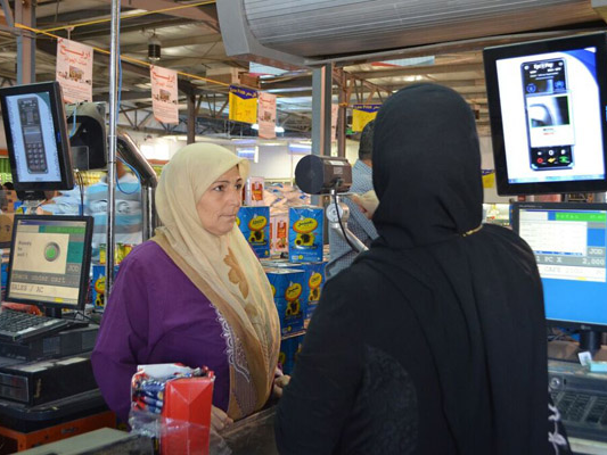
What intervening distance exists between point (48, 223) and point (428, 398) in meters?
1.98

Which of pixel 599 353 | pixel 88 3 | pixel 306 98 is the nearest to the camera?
pixel 599 353

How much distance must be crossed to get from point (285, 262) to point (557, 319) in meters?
1.76

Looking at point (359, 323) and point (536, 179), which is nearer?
point (359, 323)

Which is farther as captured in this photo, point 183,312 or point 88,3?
point 88,3

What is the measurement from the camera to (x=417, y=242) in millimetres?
1115

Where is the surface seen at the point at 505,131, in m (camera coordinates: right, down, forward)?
(0.64, -0.31, 2.18)

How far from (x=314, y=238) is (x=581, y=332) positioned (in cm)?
163

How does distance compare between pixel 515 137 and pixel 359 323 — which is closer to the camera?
pixel 359 323

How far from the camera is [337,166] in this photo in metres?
2.07

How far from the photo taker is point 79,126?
2.89 meters

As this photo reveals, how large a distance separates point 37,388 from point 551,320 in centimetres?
166

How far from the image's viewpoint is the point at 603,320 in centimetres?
207

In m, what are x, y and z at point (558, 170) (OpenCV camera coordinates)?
(0.79, -0.18, 2.12)

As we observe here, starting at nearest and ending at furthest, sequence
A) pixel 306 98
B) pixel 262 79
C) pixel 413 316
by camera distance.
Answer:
pixel 413 316, pixel 262 79, pixel 306 98

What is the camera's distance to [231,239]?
2.39m

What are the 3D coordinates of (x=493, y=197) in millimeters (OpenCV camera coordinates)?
(1572, -250, 5661)

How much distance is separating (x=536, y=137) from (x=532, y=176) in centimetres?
13

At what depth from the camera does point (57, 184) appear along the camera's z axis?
2.74 m

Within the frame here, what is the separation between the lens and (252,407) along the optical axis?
222cm

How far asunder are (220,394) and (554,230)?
1.17 metres

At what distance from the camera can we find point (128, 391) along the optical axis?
2.00m

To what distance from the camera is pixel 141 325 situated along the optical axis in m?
2.06
